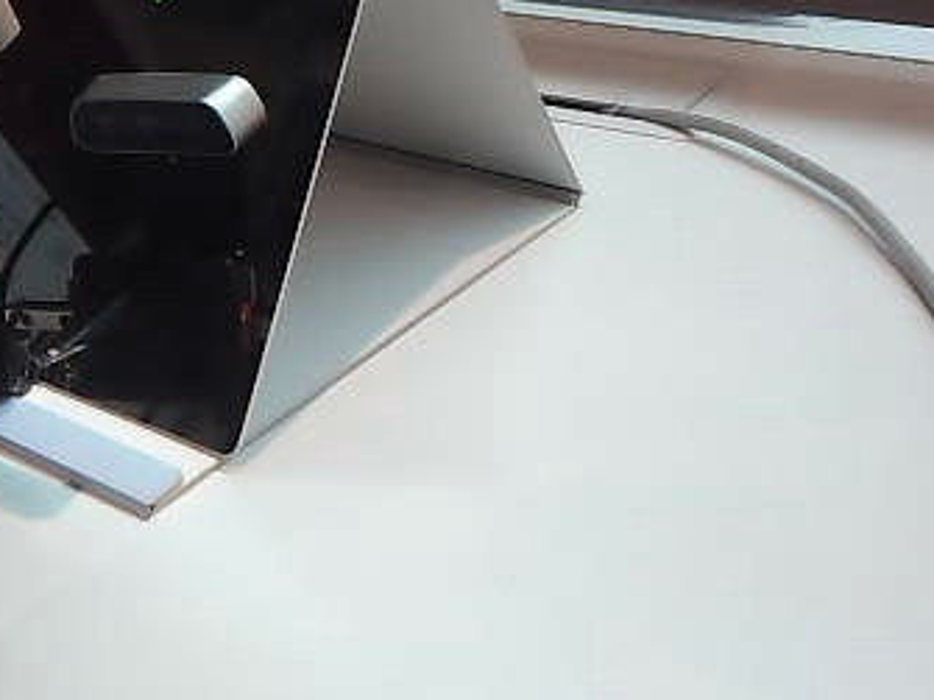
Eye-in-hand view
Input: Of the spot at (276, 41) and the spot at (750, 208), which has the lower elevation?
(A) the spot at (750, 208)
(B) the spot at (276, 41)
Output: A
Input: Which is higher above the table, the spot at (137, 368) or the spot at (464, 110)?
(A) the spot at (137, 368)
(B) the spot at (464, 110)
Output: B
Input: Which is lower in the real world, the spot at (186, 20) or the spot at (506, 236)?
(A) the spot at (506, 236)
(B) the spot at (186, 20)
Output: A
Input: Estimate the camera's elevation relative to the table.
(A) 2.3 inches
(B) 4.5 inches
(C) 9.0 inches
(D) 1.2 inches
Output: C
